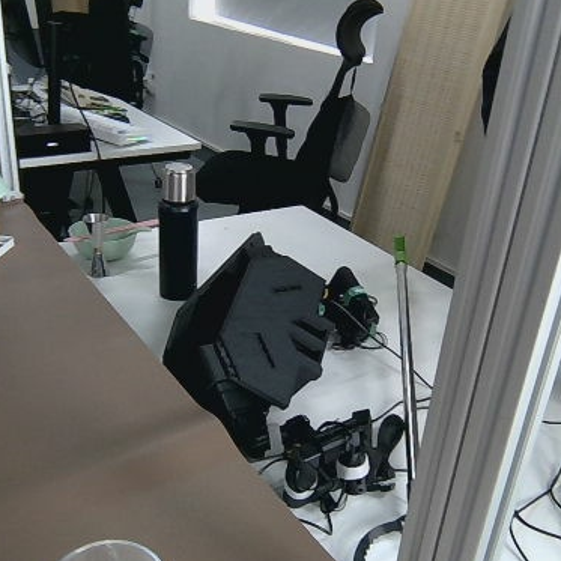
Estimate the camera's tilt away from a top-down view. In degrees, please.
65 degrees
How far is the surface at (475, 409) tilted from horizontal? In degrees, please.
89 degrees
